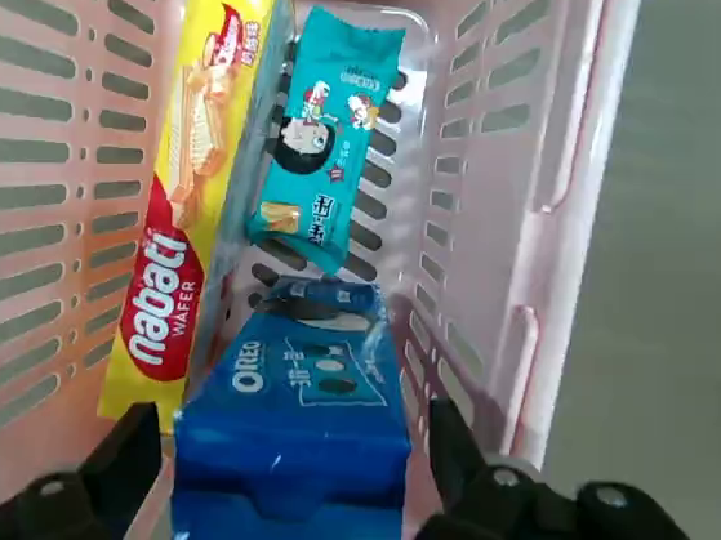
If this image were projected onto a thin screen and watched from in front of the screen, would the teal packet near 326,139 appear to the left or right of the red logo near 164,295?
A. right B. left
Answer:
A
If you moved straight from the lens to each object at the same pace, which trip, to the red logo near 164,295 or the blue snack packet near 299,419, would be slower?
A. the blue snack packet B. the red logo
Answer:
B
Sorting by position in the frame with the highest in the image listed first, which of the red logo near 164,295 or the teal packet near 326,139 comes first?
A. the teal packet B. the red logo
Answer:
A
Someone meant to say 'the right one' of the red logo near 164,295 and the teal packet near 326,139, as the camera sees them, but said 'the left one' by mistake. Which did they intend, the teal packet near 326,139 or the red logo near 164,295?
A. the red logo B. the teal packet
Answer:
B
